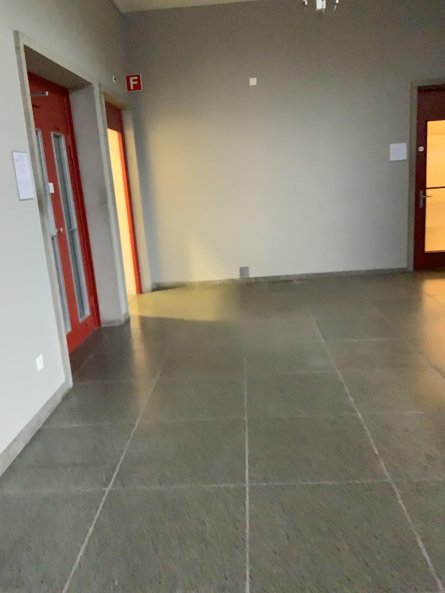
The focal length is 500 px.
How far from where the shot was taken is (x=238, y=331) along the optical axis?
477cm

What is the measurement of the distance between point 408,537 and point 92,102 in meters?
4.64

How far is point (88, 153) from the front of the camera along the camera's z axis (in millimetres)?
4961

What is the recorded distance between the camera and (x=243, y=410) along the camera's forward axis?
3.18 m

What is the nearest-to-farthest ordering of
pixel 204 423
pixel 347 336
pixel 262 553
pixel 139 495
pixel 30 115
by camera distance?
pixel 262 553 < pixel 139 495 < pixel 204 423 < pixel 30 115 < pixel 347 336

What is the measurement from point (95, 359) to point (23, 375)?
122 centimetres

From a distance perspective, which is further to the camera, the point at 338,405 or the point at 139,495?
the point at 338,405

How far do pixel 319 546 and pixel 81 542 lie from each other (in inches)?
39.1

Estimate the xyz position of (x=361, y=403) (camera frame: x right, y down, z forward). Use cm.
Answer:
(89, 72, 314)

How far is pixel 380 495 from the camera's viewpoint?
7.43ft

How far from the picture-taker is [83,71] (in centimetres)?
450

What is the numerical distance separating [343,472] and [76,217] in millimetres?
3405

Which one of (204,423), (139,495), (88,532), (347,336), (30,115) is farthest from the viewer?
(347,336)

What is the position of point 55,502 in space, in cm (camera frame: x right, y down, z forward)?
(-79, 102, 237)

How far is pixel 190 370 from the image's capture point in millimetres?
3889

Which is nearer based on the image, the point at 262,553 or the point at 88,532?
the point at 262,553

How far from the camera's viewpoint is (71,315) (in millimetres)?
4484

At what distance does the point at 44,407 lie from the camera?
10.6 ft

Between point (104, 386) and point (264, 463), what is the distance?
5.11 feet

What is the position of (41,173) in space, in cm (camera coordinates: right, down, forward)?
(-137, -89, 378)

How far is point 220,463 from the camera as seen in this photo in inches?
103

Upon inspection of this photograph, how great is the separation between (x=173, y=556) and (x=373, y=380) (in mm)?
1998
